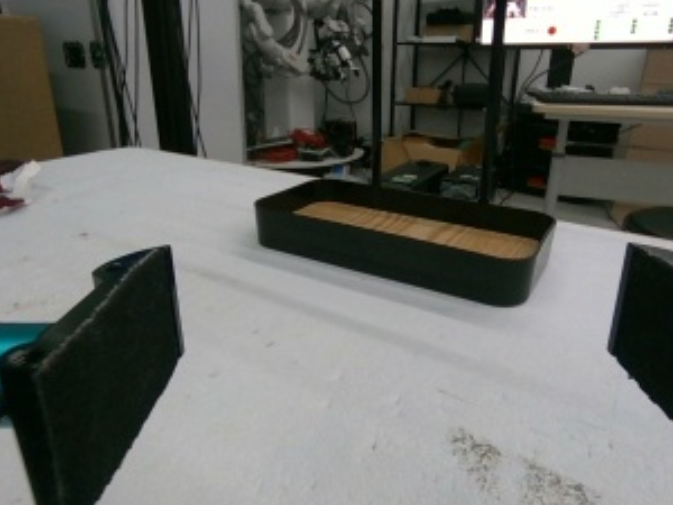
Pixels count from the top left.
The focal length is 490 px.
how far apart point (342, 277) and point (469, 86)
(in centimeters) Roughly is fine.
281 cm.
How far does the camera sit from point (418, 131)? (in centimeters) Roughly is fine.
323 cm.
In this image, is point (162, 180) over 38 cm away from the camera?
Yes.
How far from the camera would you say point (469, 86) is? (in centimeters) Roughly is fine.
283 cm.
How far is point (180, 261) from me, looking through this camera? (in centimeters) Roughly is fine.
33 cm.
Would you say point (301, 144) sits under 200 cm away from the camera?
No.
